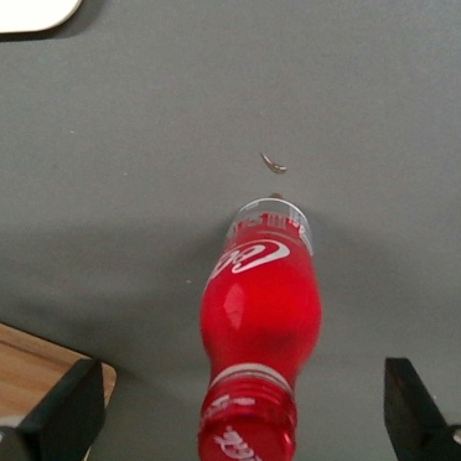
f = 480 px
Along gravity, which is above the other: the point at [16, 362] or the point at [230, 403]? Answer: point at [230, 403]
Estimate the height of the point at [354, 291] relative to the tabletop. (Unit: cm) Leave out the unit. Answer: 0.0
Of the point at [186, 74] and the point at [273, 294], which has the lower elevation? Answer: point at [186, 74]
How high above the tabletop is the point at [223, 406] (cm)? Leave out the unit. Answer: 18.2
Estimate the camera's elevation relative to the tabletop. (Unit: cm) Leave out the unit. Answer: 29.3
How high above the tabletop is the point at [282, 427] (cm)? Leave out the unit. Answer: 18.5
